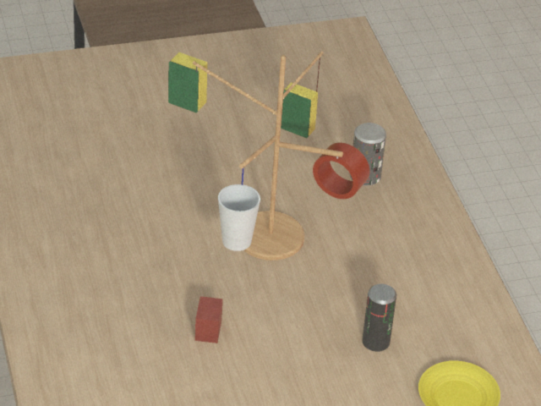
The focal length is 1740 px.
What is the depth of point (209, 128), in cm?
374.6
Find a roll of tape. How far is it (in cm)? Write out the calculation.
Location: (335, 181)
Edge pixels: (323, 154), (359, 188)
Size in the image = sqrt((359 - 323)^2 + (188 - 154)^2) = 50 px
Physical size: about 9.4 cm
Depth = focal length * physical size / size in the image = 1740 * 9.4 / 50 = 327.1 cm
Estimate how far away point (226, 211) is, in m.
3.193
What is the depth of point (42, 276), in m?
3.378
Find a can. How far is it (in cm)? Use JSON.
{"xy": [371, 149], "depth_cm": 356.0}
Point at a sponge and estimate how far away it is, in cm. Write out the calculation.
Location: (299, 111)
Edge pixels: (297, 134), (301, 86)
Size in the image = sqrt((301 - 297)^2 + (134 - 86)^2) = 48 px
Physical size: about 9.9 cm
Depth = focal length * physical size / size in the image = 1740 * 9.9 / 48 = 358.9 cm
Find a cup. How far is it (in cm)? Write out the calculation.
Location: (237, 216)
Edge pixels: (239, 184), (239, 250)
Size in the image = 250 - 184 = 66 px
Physical size: about 12.4 cm
Depth = focal length * physical size / size in the image = 1740 * 12.4 / 66 = 326.9 cm
